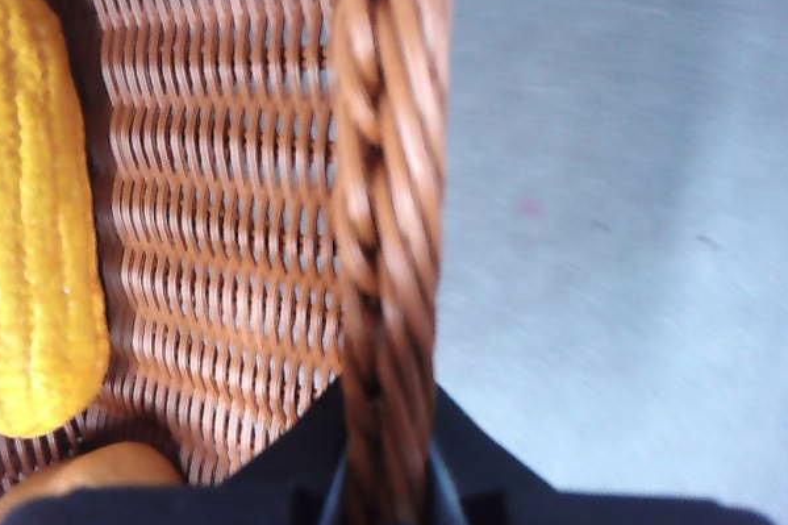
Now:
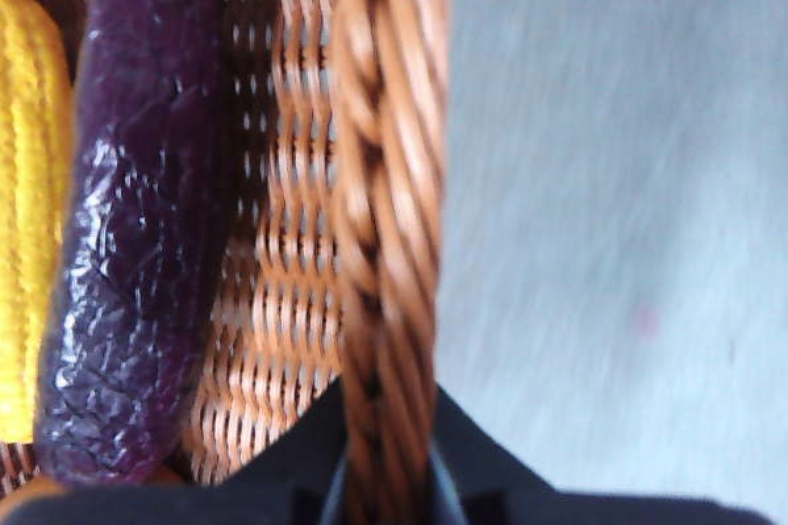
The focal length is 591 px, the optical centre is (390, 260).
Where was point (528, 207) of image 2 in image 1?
hidden
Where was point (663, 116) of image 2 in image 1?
[542, 41]
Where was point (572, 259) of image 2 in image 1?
[477, 164]
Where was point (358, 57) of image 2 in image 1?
moved
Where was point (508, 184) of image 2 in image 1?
hidden
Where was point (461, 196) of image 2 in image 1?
hidden
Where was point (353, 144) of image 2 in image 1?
moved
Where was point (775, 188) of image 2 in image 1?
[632, 96]
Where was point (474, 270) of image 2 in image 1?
hidden
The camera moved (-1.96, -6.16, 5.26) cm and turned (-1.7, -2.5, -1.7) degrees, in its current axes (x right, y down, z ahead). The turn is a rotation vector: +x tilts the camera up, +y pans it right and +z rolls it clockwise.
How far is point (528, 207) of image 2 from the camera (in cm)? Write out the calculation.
Match in image 1: hidden, so can't triangulate
Estimated depth ≈ 27.5 cm
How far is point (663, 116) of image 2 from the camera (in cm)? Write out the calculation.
Match in image 1: (542, 41)
Lens distortion: small
Without the rotation = (542, 41) rotated by (1.7, 2.5, 1.7) degrees = (579, 23)
Shift in y = 23 − 116 = -93 px
Pixels from centre = 23 − 260 = -237 px
Depth = (focal length × move down − pixels from centre × move ahead) / shift = (591 × (-6.16) − (-237) × 5.26) / (-93) = (-3640.56 − (-1246.62)) / (-93) = -2393.94 / (-93) = 25.7 cm
